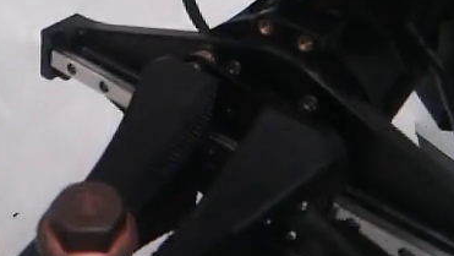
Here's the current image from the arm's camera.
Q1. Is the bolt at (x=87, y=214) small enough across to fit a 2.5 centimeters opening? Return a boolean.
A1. True

